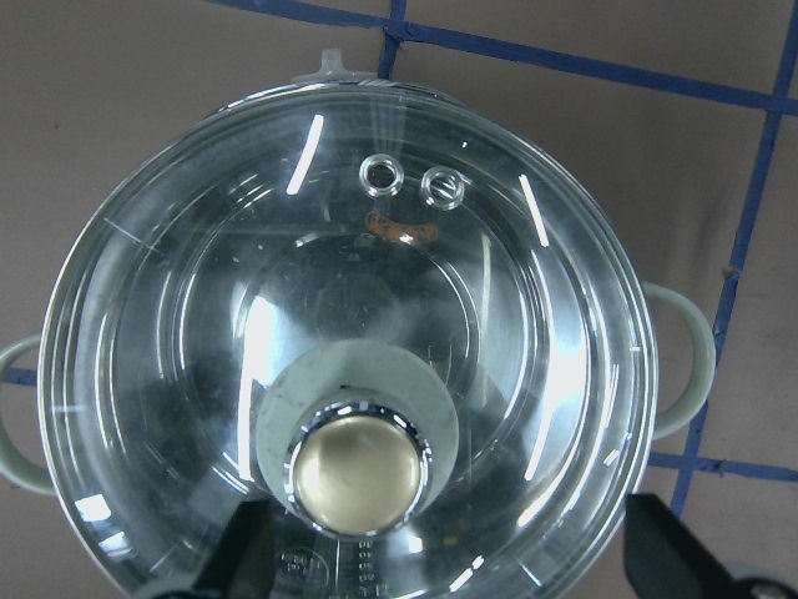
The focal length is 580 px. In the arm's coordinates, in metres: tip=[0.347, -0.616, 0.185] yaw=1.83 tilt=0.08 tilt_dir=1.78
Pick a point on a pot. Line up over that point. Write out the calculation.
Pot: at (283, 381)
Spot straight below the gripper: (437, 488)
Error right in the picture ≈ -0.046 m
Error up in the picture ≈ 0.029 m
Picture right, in the arm's axes = (cos(yaw), sin(yaw)) = (cos(1.83), sin(1.83)) = (-0.256, 0.967)
Picture up, in the arm's axes = (-sin(yaw), cos(yaw)) = (-0.967, -0.256)
Move = error right × picture right + error up × picture up = -0.046 × (-0.256, 0.967) + 0.029 × (-0.967, -0.256) = (-0.016, -0.052) m
Goal = tip + move = (0.347, -0.616) + (-0.016, -0.052) = (0.331, -0.668) m
Length of the move = √((-0.016)² + (-0.052)²) = 0.054 m
Lined up before moving (within 0.02 m)? 0.054 ≥ 0.02, so no
